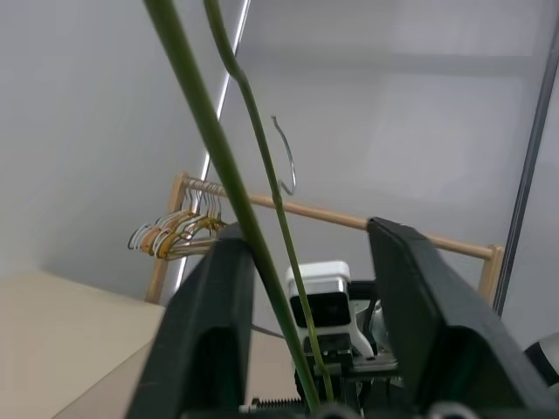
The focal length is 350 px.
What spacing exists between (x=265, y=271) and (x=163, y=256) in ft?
2.277

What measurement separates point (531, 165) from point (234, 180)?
1.348m

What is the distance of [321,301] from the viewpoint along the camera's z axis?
22.1 centimetres

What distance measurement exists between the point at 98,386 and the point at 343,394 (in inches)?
15.34

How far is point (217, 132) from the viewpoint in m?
0.069

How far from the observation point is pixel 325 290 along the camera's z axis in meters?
0.220

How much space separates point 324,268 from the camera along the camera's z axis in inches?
9.19

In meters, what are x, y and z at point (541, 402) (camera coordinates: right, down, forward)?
(0.043, 0.032, 0.057)

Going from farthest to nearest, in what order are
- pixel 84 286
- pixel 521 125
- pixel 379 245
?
pixel 521 125
pixel 84 286
pixel 379 245

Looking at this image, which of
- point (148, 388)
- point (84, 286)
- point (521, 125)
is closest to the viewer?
point (148, 388)

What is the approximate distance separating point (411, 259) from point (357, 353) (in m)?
0.175

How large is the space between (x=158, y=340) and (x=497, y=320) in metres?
0.068

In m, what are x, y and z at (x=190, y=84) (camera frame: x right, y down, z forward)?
(-0.017, -0.024, 0.065)

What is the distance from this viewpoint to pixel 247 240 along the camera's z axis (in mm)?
83

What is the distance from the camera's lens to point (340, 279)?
0.226 metres

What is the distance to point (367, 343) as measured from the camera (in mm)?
230

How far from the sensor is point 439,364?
72 millimetres

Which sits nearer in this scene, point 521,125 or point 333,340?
point 333,340

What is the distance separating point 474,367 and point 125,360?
57.9 cm

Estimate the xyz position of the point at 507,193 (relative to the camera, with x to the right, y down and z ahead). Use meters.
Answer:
(0.769, -0.066, 1.146)

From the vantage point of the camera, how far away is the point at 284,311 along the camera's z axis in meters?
0.099

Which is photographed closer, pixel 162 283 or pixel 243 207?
pixel 243 207

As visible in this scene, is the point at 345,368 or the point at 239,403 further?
the point at 345,368
